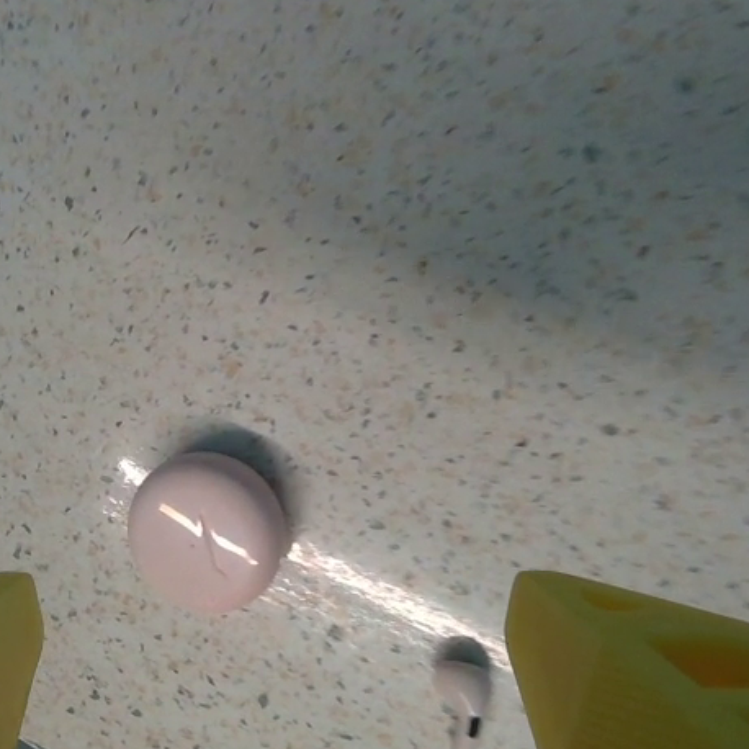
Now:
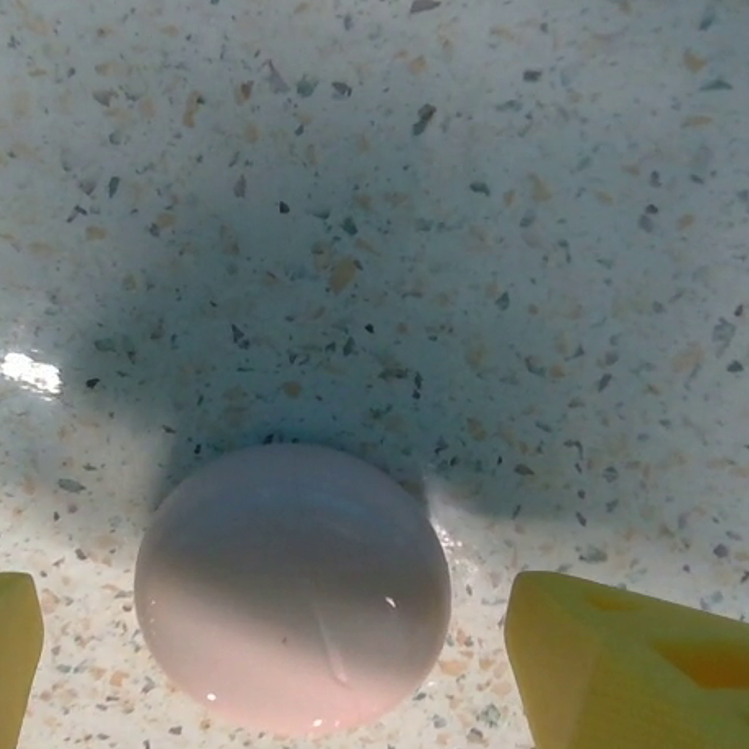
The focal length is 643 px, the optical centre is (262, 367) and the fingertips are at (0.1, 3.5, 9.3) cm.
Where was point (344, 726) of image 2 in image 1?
[219, 604]
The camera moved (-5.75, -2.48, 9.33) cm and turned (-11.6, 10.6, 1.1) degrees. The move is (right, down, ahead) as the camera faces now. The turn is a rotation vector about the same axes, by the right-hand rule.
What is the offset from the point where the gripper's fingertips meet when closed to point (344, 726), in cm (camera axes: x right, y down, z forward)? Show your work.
Match in image 1: (219, 604)
Lens distortion: small
Without the rotation = (219, 604) rotated by (11.6, -10.6, -1.1) degrees = (105, 471)
Shift in y = 471 - 726 = -255 px
Pixels from centre = 471 - 367 = 104 px
Depth = (focal length × move down - pixels from centre × move ahead) / shift = (643 × (-2.48) - 104 × 9.33) / (-255) = (-1594.64 - 970.32) / (-255) = -2564.96 / (-255) = 10.1 cm
Right of the camera = (x - centre x) × depth / focal length = (344 - 262) × 10.1 / 643 = 1.3 cm
Down from the camera = (y - centre y) × depth / focal length = (726 - 367) × 10.1 / 643 = 5.6 cm
From the fingertips = (right, down, depth) - fingertips = (1.3, 5.6, 10.1) - (0.1, 3.5, 9.3) = (1.2, 2.1, 0.8) cm
Between the fingers? no
